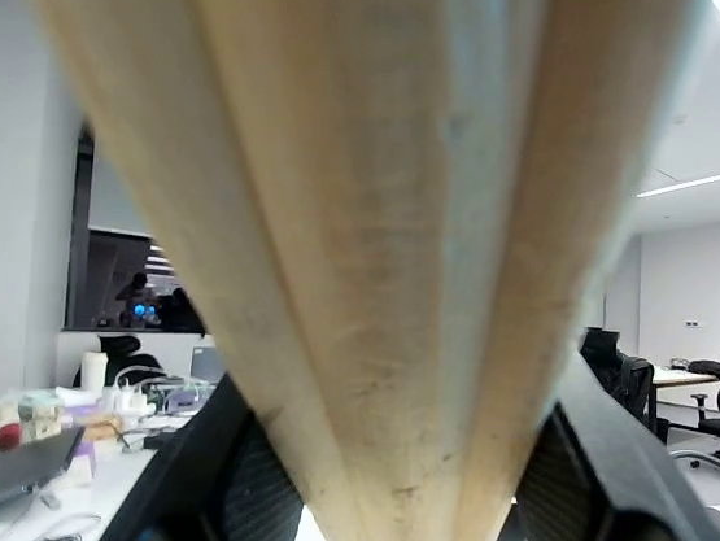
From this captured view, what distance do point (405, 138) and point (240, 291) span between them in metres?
0.028

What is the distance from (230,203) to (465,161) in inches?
1.02

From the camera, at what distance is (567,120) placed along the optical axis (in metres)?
0.040

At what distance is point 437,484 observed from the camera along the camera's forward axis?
63 millimetres

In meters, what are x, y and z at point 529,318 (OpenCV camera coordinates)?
(0.023, 0.006, 0.050)

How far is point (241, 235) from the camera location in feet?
0.157

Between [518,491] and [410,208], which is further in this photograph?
[518,491]

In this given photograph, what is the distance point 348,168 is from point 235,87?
1.3 cm

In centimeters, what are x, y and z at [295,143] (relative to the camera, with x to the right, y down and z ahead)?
(-0.6, -1.3, 4.1)

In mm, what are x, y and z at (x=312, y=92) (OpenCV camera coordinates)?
(-4, -16, 39)

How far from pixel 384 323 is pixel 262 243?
0.058 ft

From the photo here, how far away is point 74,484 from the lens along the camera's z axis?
2.574ft

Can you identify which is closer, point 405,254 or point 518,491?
point 405,254

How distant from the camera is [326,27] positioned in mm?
37

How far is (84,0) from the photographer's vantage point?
0.129 ft

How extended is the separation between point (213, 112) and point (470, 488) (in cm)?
6.7

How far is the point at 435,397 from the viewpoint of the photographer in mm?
54

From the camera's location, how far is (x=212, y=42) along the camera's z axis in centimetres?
4.0

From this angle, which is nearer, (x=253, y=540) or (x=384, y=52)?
(x=384, y=52)

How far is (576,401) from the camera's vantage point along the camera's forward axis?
57mm
